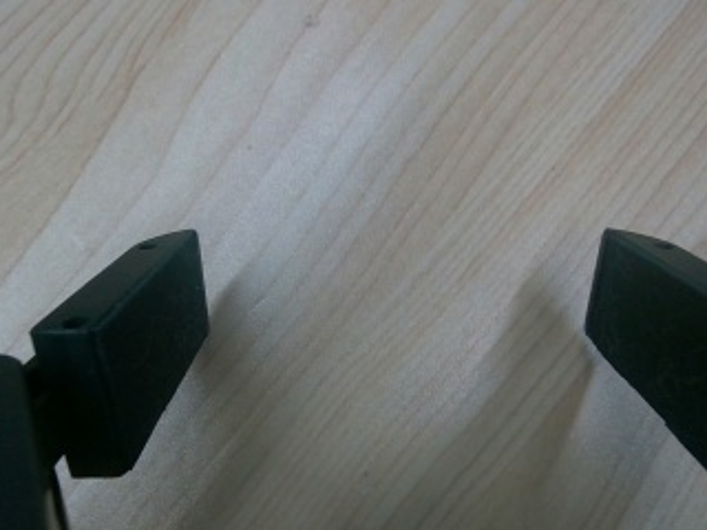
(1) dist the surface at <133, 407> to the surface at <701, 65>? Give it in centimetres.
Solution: 15.4
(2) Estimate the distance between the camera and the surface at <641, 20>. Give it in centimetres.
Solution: 12.9
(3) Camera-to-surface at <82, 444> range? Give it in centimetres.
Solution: 6.5
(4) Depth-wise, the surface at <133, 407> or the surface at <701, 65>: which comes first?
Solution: surface at <133, 407>
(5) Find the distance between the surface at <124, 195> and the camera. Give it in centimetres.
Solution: 11.2
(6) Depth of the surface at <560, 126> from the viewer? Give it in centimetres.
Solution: 11.8
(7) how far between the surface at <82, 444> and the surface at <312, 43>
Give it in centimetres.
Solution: 10.6
